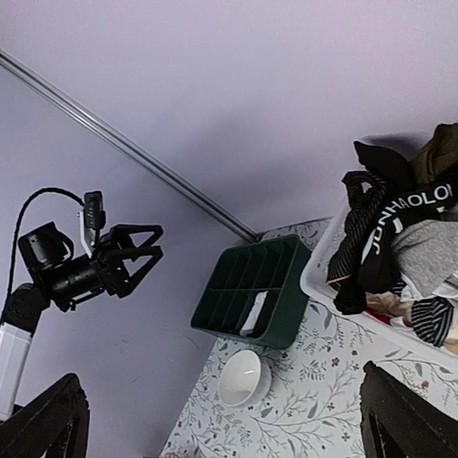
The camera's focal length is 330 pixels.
If you had to point to where the black pin-striped garment near <366, 202> is, would you point left or right of centre?
Answer:
right
Suppose the image is mirrored so that its left and right trade places. Is the black pin-striped garment near <366, 202> then on the left or right side?
Answer:
left
